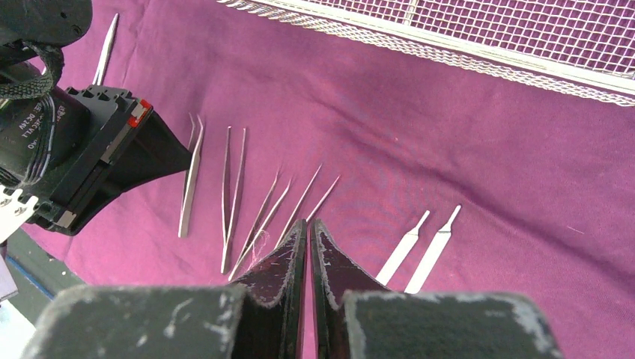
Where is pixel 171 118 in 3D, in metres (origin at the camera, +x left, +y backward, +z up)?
(0.140, -0.310, 0.061)

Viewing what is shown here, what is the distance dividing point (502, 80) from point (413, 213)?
10.7 centimetres

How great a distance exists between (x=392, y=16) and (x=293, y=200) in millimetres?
159

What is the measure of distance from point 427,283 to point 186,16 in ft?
1.014

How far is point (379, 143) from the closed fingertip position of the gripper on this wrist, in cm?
11.8

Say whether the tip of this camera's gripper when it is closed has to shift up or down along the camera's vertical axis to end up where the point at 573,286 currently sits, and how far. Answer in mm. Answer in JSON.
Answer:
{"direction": "down", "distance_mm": 48}

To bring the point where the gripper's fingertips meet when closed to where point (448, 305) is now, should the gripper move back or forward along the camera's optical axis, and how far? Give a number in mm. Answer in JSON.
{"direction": "back", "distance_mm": 116}

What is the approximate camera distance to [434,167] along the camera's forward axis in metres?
0.232

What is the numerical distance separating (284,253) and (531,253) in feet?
0.633

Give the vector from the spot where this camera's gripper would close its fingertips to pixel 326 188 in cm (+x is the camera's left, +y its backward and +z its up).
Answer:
(-1.1, -11.3, 1.5)

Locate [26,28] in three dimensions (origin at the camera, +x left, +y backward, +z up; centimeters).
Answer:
(10.5, -11.6, 5.5)

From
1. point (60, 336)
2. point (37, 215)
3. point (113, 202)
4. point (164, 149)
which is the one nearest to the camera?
point (60, 336)

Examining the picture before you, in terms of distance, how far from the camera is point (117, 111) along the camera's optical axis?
0.204 m

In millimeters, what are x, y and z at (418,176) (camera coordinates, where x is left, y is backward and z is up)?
(-73, -236, 4)

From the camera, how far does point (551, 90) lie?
0.203m

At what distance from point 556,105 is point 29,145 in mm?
314

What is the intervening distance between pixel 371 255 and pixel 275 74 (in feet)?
0.546

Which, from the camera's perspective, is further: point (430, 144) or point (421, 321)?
point (430, 144)

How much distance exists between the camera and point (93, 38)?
33.5 cm

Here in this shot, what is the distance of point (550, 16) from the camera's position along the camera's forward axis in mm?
199

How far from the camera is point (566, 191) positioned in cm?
20.6

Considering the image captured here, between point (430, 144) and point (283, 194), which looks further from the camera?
point (283, 194)

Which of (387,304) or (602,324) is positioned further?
(602,324)

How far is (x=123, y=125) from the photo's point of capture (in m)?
0.210

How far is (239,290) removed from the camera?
0.034 m

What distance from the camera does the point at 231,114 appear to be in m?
0.287

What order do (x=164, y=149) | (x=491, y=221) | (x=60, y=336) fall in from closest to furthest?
1. (x=60, y=336)
2. (x=491, y=221)
3. (x=164, y=149)
